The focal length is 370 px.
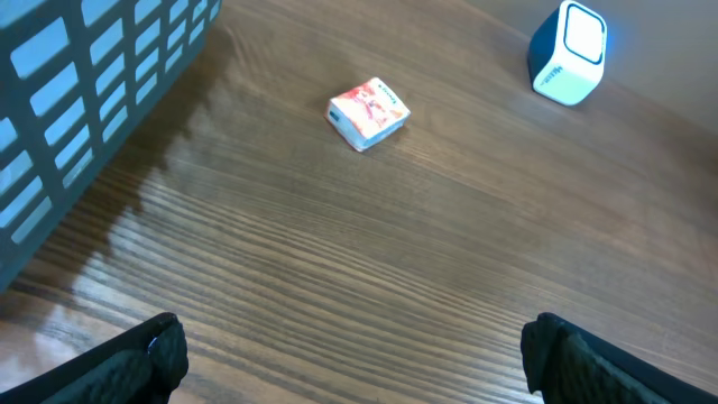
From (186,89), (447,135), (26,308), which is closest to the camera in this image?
(26,308)

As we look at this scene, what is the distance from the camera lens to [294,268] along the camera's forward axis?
0.922 ft

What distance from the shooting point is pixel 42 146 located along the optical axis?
0.552 ft

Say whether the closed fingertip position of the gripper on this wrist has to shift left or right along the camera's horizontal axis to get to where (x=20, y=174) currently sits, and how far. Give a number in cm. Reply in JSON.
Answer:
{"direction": "left", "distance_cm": 15.4}

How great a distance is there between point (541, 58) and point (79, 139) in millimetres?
567

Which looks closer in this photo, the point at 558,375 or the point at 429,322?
the point at 558,375

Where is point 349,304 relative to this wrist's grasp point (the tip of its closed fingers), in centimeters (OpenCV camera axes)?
(-0.7, 4.5, 18.8)

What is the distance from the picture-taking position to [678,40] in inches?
23.61

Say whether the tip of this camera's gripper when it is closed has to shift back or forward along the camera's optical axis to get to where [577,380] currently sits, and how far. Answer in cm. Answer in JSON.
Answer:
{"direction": "back", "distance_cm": 1.8}

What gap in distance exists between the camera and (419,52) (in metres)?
0.481

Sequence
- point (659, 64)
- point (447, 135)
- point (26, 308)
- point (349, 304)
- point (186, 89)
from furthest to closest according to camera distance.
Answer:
1. point (659, 64)
2. point (447, 135)
3. point (186, 89)
4. point (349, 304)
5. point (26, 308)

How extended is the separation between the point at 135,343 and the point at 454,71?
19.51 inches

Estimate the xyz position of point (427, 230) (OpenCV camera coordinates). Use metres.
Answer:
(0.064, 0.026, 0.346)

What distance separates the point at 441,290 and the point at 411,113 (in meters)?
0.203

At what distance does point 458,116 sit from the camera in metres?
0.446

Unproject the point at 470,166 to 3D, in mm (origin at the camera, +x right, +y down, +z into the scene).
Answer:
(125, -41, 411)

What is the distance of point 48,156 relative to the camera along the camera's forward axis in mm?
177

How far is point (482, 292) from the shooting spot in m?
0.336

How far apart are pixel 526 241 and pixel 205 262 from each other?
0.315 meters

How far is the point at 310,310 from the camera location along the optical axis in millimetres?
271

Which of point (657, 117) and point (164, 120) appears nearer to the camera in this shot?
point (164, 120)

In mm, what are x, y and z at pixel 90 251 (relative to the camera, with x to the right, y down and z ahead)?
(-176, 32, 235)

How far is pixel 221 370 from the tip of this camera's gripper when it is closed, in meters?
0.178

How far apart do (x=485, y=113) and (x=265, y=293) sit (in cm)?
35.7

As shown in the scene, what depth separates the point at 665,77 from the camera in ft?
2.143

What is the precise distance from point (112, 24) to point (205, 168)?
13.5 centimetres

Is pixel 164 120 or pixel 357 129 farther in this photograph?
pixel 357 129
